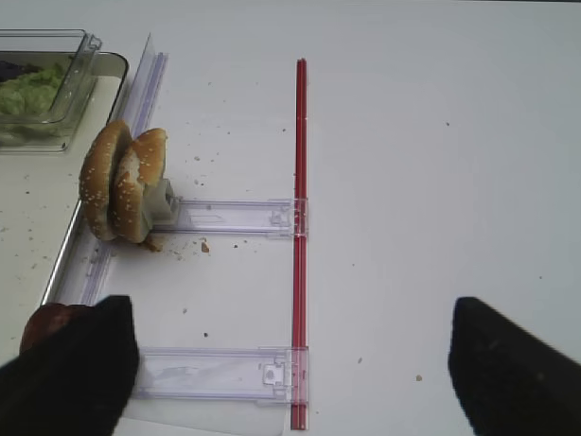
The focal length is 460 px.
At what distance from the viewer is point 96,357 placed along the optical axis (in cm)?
9.9

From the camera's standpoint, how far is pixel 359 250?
393 mm

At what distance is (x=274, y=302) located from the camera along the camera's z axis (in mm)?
365

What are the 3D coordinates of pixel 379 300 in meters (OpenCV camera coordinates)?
(0.071, 0.065, 0.367)

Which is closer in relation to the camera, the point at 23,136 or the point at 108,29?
the point at 23,136

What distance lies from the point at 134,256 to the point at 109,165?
0.302 feet

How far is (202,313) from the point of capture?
0.36m

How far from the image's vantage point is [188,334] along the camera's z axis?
349 mm

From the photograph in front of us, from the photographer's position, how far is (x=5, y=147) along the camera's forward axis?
1.489 feet

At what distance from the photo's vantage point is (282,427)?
0.31 m

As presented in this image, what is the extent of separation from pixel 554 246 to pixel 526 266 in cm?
3.6

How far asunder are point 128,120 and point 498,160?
376mm

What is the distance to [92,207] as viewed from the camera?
1.085 feet

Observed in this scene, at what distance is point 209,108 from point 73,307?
26.3cm

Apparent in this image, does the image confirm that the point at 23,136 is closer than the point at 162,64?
Yes

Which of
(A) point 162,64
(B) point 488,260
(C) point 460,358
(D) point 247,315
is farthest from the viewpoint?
(A) point 162,64

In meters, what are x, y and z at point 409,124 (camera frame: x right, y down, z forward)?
(0.125, -0.098, 0.481)
